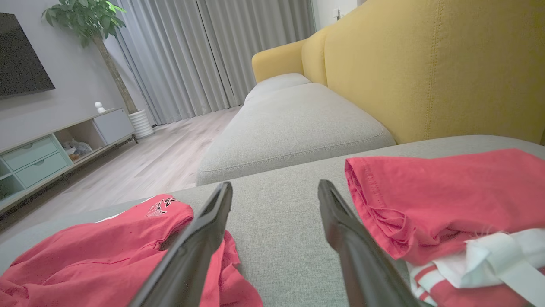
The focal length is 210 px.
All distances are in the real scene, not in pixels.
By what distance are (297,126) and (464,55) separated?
1.262 feet

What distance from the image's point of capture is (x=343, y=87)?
1.036 meters

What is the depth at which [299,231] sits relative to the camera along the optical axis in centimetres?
22.3

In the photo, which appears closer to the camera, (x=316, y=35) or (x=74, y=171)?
(x=316, y=35)

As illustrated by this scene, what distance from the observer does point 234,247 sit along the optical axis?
218mm

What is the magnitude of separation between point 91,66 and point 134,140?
1080mm

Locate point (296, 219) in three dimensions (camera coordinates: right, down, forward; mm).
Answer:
(27, 77, 242)

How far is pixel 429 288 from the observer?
0.441 feet

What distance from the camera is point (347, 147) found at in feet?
1.727

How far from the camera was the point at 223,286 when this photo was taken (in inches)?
6.23

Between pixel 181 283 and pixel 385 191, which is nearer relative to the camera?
pixel 181 283

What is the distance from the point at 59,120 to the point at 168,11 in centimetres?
206.3

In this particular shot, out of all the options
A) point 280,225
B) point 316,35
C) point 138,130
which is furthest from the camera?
point 138,130

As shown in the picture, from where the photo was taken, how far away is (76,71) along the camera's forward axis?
98.56 inches

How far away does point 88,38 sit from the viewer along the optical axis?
8.875ft

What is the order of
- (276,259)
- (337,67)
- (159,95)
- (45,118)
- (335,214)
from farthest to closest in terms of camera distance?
(159,95)
(45,118)
(337,67)
(276,259)
(335,214)

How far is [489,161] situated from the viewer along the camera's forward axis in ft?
0.725

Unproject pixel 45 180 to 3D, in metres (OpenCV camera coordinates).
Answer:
(-1.868, 0.216, 1.661)

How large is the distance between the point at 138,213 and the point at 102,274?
0.391 feet

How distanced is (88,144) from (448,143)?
3.035 metres

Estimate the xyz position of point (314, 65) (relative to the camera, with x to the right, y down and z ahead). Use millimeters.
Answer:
(327, -686, 1726)

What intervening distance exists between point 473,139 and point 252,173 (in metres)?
0.449

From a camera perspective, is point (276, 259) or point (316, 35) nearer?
point (276, 259)
